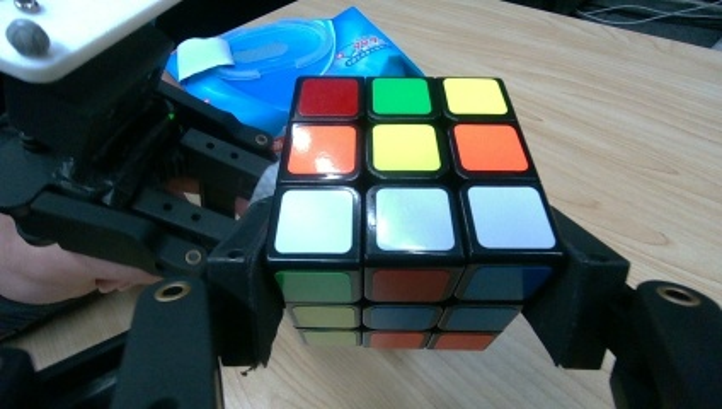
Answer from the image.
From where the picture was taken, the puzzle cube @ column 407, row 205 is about 7.6 centimetres away.
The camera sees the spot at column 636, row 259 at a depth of 21.4 centimetres.
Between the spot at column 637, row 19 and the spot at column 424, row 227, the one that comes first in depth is the spot at column 424, row 227.
